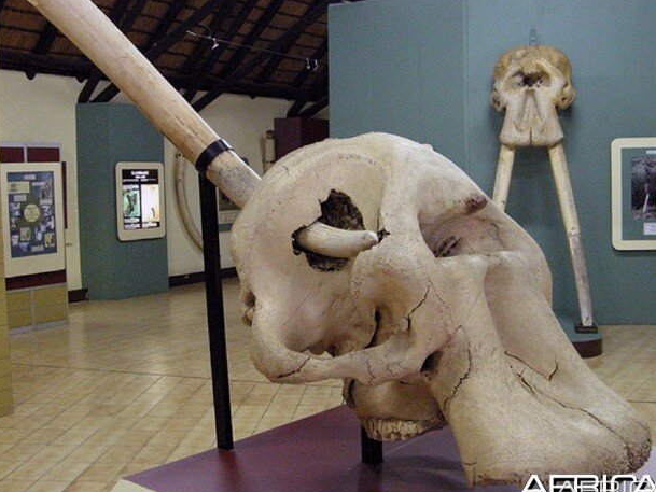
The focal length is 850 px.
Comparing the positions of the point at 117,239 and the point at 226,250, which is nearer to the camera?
the point at 117,239

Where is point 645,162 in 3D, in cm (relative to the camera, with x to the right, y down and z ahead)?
(294, -78, 784)

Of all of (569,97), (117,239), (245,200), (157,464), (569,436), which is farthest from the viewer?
(117,239)

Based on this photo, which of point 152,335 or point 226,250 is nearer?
point 152,335

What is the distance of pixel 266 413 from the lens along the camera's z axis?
5482mm

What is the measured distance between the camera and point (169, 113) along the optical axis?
212cm

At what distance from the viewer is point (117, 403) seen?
5.94 m

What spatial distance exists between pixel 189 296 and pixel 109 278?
1.11 metres

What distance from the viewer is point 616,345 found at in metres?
7.23

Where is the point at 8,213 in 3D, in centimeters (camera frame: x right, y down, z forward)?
(-335, -34, 889)

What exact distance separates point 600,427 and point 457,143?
6.36 meters

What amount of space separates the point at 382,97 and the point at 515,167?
58.0 inches

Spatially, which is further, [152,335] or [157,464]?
[152,335]

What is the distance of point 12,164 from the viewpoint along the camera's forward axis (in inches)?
353

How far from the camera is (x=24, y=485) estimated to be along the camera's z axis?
14.2ft

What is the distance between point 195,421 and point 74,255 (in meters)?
6.64

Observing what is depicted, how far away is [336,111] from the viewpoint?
8603mm

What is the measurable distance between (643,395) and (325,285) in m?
4.42

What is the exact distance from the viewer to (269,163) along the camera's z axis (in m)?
15.1

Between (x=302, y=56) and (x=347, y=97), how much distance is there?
22.1ft

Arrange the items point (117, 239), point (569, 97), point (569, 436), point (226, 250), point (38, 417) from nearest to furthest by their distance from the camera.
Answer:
point (569, 436)
point (38, 417)
point (569, 97)
point (117, 239)
point (226, 250)

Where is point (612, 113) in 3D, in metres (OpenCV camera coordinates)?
(2.65, -1.23, 7.89)

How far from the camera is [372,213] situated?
72.0 inches
